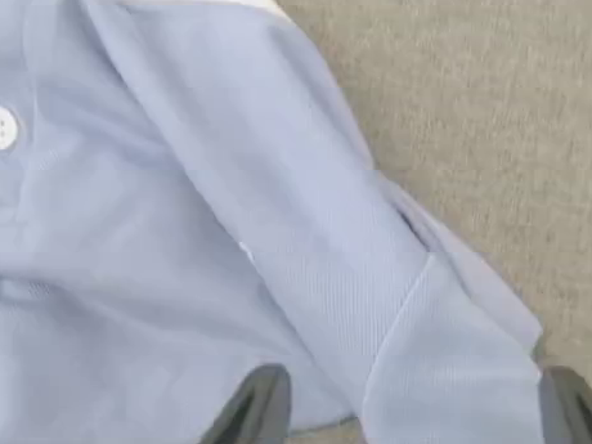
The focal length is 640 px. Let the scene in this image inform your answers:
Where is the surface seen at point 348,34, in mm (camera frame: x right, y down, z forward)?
(20, -69, 246)

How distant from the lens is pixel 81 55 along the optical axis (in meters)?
0.21

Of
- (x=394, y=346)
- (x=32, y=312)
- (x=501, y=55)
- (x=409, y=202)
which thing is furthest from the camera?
(x=501, y=55)

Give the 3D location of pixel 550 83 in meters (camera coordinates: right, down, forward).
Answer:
(0.092, -0.051, 0.225)

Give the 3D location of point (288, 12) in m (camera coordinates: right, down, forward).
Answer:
(-0.002, -0.078, 0.255)

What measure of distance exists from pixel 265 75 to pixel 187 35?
30 millimetres

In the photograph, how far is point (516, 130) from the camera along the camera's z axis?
0.22m

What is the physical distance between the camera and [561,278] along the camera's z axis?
0.20 metres

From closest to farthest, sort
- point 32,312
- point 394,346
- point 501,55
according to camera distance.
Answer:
point 394,346
point 32,312
point 501,55

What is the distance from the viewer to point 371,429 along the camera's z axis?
168 millimetres

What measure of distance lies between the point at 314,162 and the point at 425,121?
5.8cm

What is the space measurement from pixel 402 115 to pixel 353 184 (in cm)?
5.7

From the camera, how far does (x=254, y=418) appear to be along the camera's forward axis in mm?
91

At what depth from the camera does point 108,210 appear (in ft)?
0.68

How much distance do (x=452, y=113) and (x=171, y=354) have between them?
4.91 inches

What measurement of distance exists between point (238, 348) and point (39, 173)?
79mm

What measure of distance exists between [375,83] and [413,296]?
9.7 centimetres

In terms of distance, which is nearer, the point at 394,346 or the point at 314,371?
the point at 394,346

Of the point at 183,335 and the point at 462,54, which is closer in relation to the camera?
the point at 183,335

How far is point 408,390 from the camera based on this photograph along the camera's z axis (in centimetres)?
16.4

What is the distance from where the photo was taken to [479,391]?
0.16 meters

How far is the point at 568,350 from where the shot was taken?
18.7 cm

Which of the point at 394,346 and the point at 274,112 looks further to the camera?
the point at 274,112
